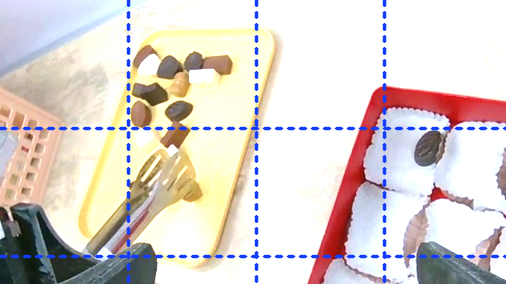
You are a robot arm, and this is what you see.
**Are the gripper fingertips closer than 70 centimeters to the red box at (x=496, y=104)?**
yes

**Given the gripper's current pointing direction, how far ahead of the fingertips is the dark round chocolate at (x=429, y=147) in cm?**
22.6 centimeters

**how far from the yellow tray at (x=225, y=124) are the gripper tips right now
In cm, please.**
42.2 centimeters

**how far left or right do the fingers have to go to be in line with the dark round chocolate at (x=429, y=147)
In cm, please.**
13.3 centimeters to the right

